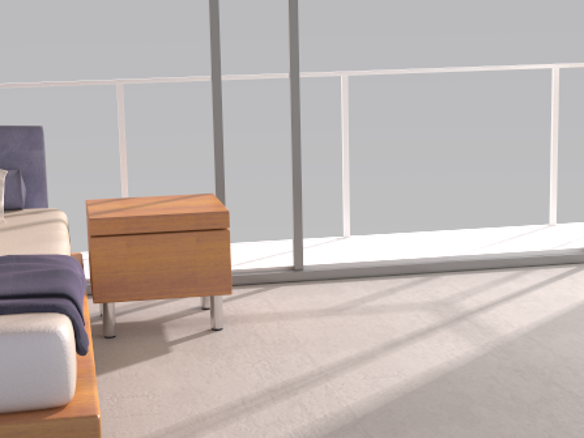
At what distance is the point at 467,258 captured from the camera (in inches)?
257

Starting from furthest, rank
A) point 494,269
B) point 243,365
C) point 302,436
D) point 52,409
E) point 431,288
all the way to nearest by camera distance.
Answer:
point 494,269 → point 431,288 → point 243,365 → point 302,436 → point 52,409

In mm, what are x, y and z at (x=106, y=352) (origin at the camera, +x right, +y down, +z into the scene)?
(-809, 581, 5019)

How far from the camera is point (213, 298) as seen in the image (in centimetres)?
530

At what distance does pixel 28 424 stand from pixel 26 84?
3648mm

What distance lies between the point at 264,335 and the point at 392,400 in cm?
106

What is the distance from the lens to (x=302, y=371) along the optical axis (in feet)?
15.4

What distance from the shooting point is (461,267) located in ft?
21.1

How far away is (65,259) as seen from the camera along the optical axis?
414cm

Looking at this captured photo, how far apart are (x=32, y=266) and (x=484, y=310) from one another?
2486 millimetres

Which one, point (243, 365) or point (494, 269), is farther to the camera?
point (494, 269)

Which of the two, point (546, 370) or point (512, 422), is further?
point (546, 370)

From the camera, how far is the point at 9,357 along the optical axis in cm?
327

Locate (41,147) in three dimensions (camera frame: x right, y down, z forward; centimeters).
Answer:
(-119, -34, 546)

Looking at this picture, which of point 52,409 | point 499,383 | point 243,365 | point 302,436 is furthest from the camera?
point 243,365

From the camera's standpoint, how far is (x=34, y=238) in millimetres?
4615

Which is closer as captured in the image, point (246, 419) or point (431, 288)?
point (246, 419)

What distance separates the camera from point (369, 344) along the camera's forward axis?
5061 millimetres

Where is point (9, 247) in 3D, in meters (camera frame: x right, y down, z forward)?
(-1.09, 0.11, 4.43)

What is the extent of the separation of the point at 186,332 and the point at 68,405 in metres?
1.94

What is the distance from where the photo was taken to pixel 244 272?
20.6ft

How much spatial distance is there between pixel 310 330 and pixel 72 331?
2.04 m

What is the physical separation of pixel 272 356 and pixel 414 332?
2.35ft
